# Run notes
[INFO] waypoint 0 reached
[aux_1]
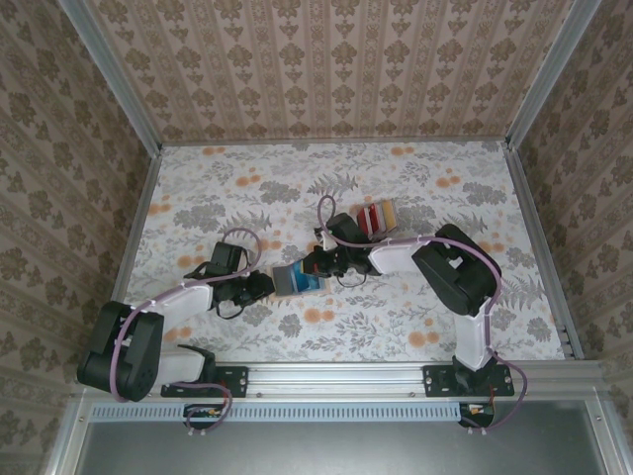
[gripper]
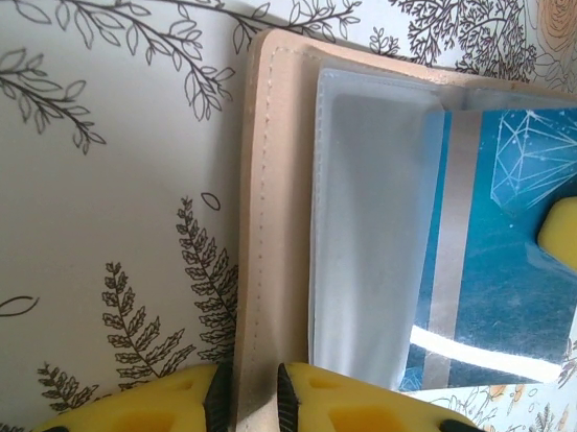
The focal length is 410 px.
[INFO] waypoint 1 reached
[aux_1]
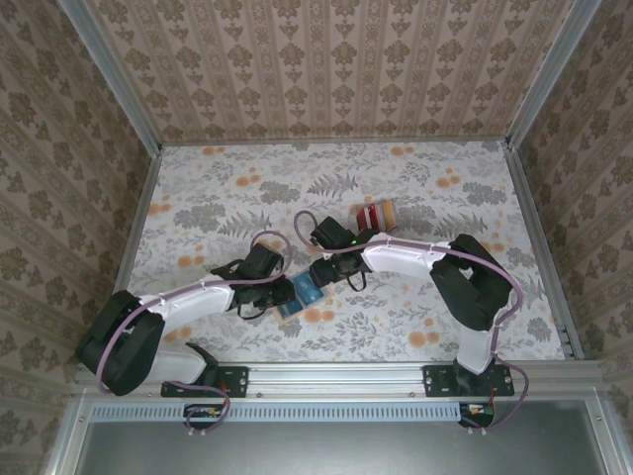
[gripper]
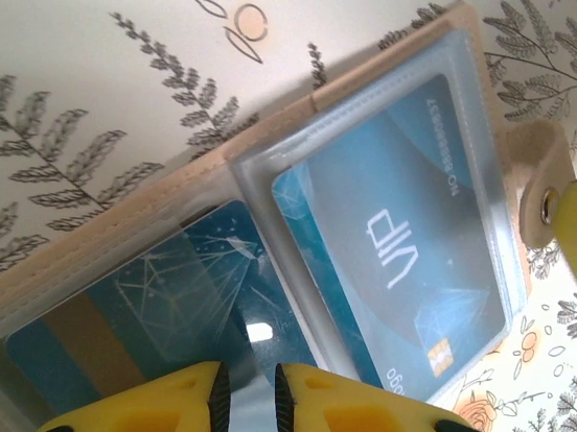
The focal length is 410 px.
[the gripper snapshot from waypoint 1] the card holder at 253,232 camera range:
88 millimeters
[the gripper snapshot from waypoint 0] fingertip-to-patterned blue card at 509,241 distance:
89 millimeters
